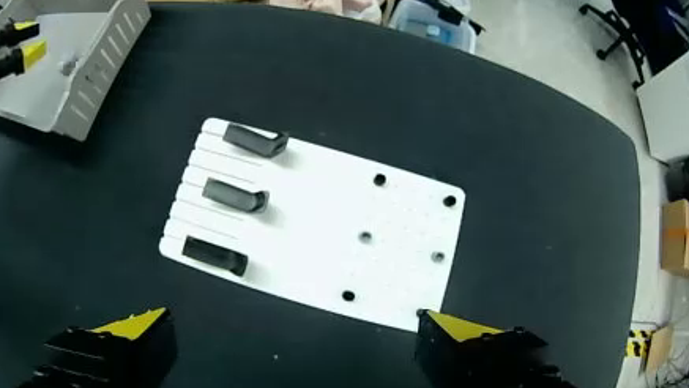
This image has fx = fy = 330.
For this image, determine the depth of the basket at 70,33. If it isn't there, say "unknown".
16.5 in
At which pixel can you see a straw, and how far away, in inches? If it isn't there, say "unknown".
unknown
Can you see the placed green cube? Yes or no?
no
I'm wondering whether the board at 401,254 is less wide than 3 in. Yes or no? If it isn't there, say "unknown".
no
